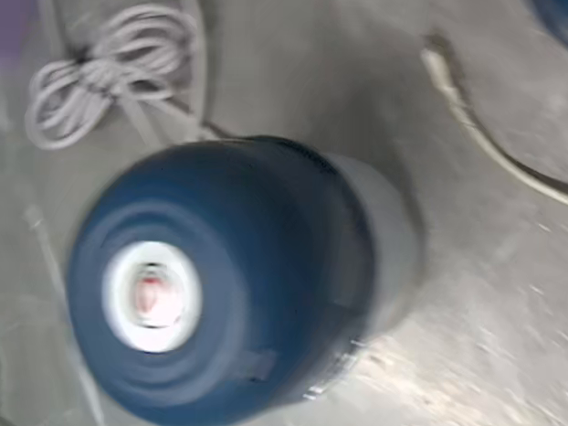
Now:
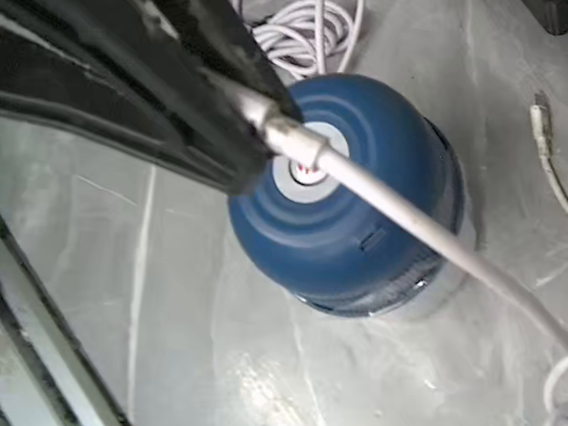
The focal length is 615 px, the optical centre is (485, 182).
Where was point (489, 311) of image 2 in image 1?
[457, 301]
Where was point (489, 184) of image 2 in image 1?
[411, 159]
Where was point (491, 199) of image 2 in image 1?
[420, 175]
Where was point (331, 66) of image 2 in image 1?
[187, 78]
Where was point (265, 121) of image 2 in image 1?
moved
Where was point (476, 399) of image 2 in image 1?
[470, 400]
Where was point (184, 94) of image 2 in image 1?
moved
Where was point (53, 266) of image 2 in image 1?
out of view
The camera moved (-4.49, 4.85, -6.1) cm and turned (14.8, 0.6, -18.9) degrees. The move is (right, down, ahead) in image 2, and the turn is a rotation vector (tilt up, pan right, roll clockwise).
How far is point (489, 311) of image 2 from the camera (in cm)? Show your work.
In image 1: (457, 301)
Lens distortion: small, but non-square pixels can throw off triangulation
Depth by eye ≈ 31.4 cm
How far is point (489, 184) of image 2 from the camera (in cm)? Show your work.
In image 1: (411, 159)
Lens distortion: small
With the camera's turn undone = (411, 159) rotated by (-14.8, -0.6, 18.9) degrees = (388, 293)
Shift in y = 293 - 184 = 109 px
Pixels from centre = 293 - 182 = 111 px
Depth = (focal length × move down - pixels from centre × move ahead) / shift = (615 × 4.85 - 111 × (-6.1)) / 109 = (2982.75 - (-677.1)) / 109 = 3659.85 / 109 = 33.6 cm
